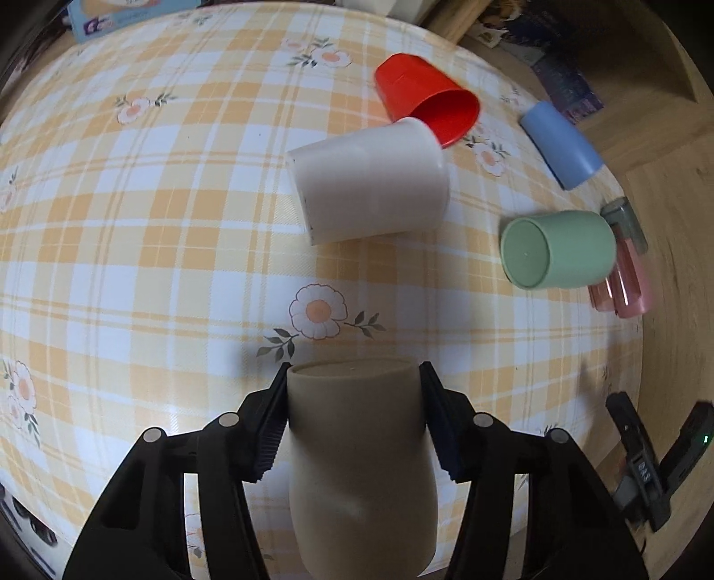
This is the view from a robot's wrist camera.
> Looking at this photo, would you say the surface at 441,174 is nearer to the camera than the surface at 204,203? Write 1 for yes and 0 for no.
1
> I need the actual distance from the surface at 425,175 to the surface at 204,203, not the on-screen one. I need it in inches. Digits only.
4.6
> Work out how far the surface at 425,175 is from the camera's viewpoint. I need it in inches. Digits only.
4.2
> Tell which is farther away: the surface at 262,449 or the surface at 203,237.
surface at 203,237
> Can you tell if the surface at 209,419 is more than 2 inches away from the camera? Write 1 for yes and 0 for no.
1
